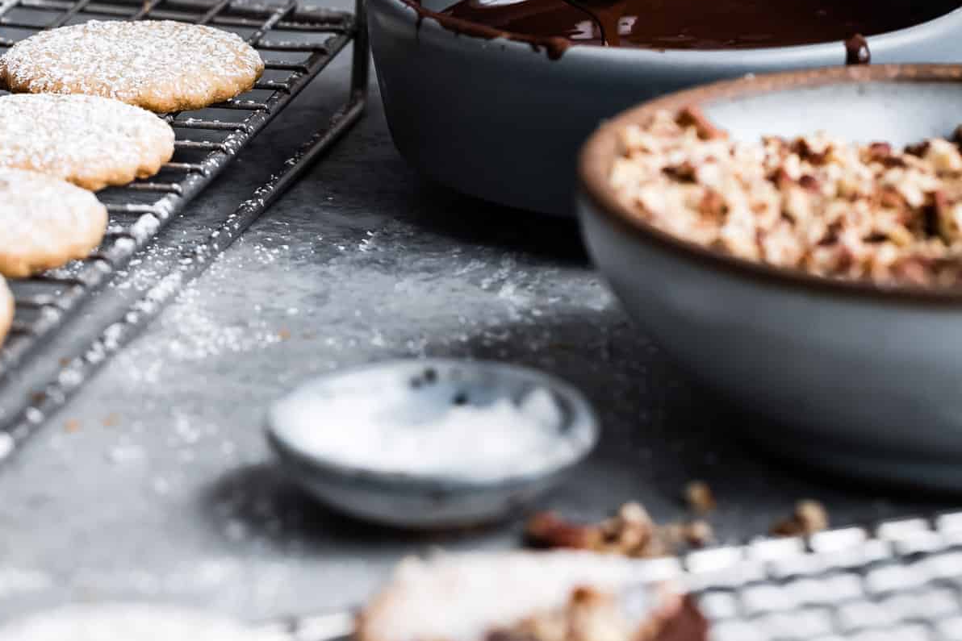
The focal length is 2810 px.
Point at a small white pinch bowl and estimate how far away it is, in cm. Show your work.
Position in the image: (424, 405)
Edge pixels: (269, 444), (596, 441)
Size in pixels = sqrt((596 - 269)^2 + (444 - 441)^2) = 327 px
True size: about 7.0 cm
Distance = focal length * true size / size in pixels = 2810 * 7.0 / 327 = 60.2 cm
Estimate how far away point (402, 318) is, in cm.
72.4
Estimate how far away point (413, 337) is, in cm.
71.1
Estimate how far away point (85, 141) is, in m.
0.79
